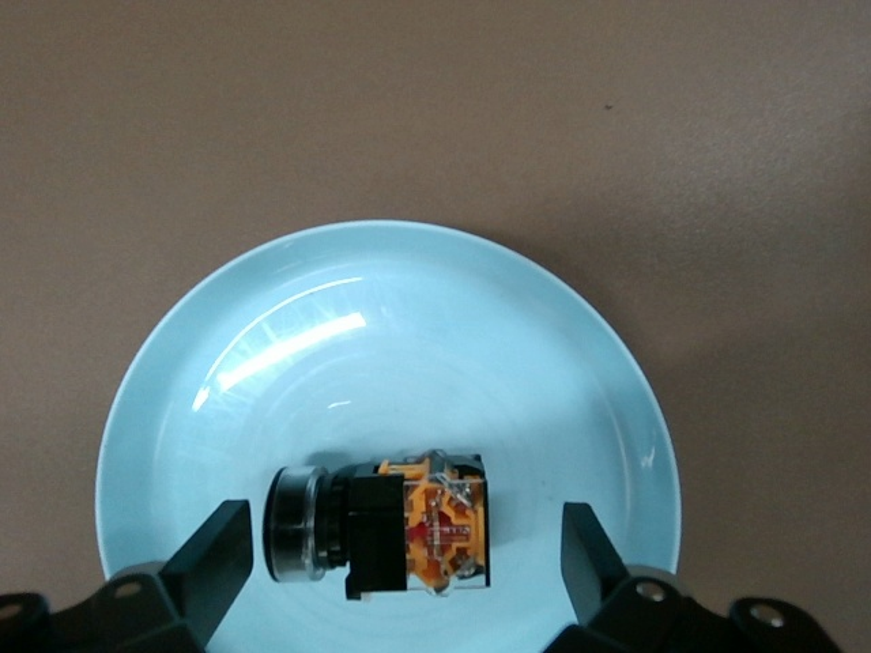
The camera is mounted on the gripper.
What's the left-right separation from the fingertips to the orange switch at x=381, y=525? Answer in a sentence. The left-right offset of the orange switch at x=381, y=525 with respect to the end effector is 0.007 metres left.
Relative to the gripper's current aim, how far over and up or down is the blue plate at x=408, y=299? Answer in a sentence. The alignment correction needed for the blue plate at x=408, y=299 in the end effector's frame is 0.000 metres right and 0.072 metres up.
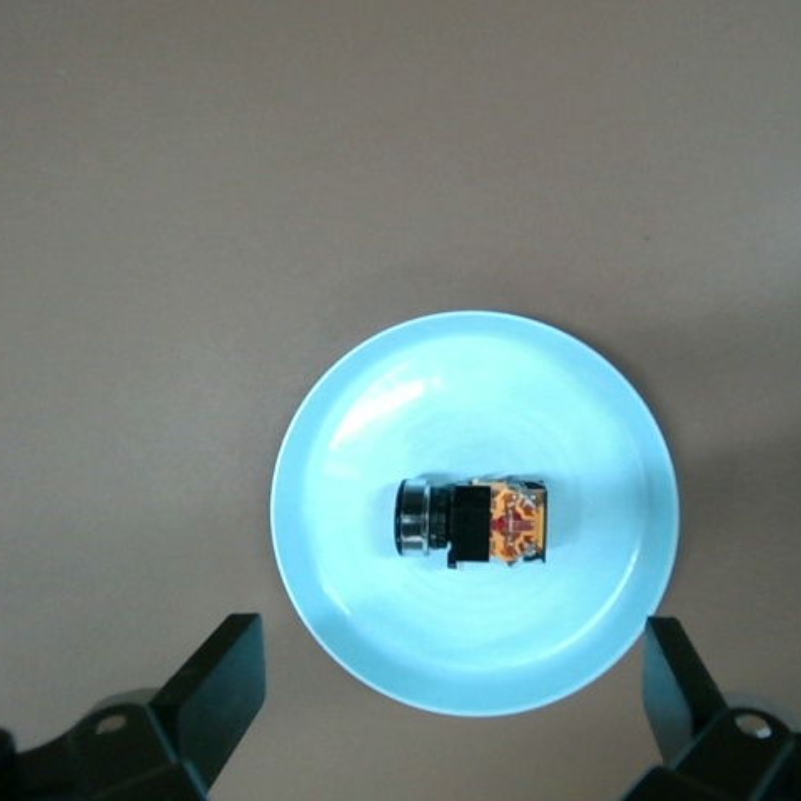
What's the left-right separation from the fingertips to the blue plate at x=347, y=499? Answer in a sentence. The left-right offset of the blue plate with respect to the end effector is 0.059 metres left.
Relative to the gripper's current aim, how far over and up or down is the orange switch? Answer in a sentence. The alignment correction needed for the orange switch in the end effector's frame is 0.002 metres right and 0.003 metres up.
